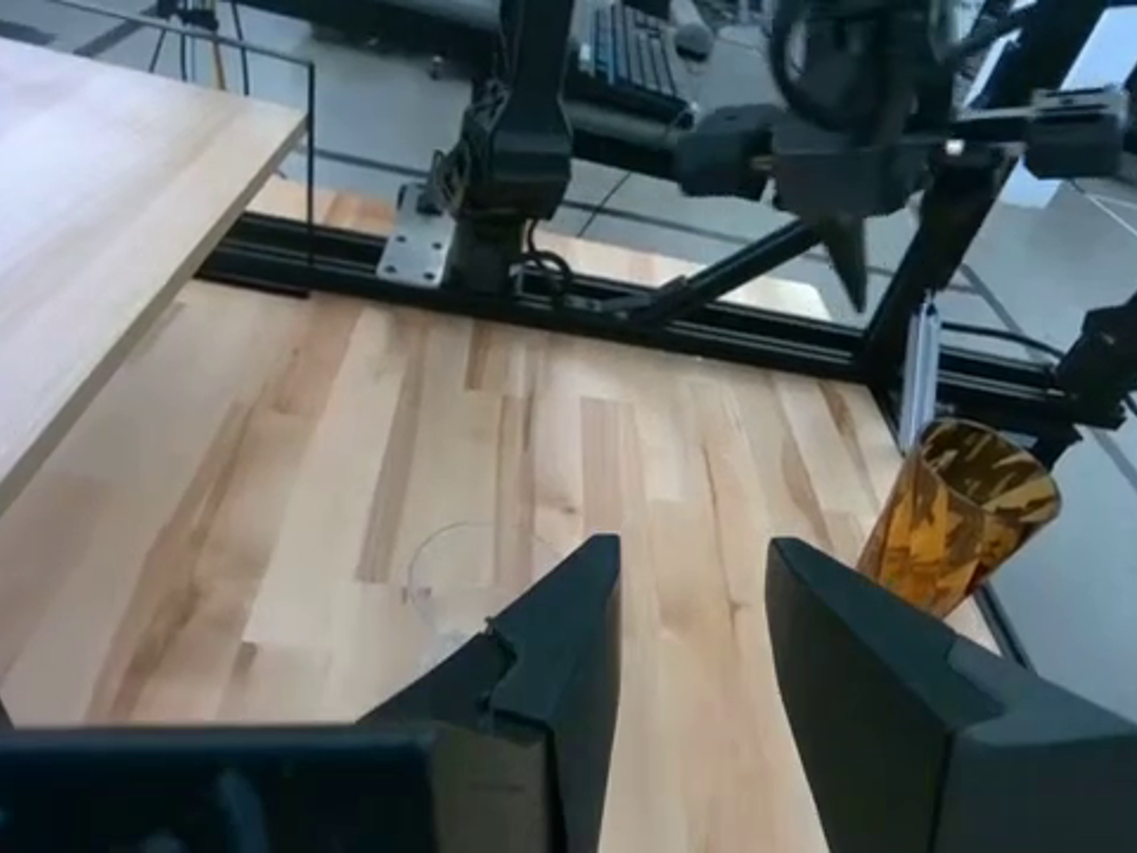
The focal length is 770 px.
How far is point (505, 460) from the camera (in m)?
0.517
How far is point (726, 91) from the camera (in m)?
1.091
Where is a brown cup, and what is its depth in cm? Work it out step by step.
Pixel: (943, 508)
Edge pixels: (896, 482), (1010, 553)
Apparent size = √((1010 - 896)² + (553 - 482)²) = 134 px
Physical size ≈ 7.5 cm
Distance from the camera = focal length · physical size / apparent size = 770 · 7.5 / 134 = 43.1 cm
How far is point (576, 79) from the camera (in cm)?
87.9
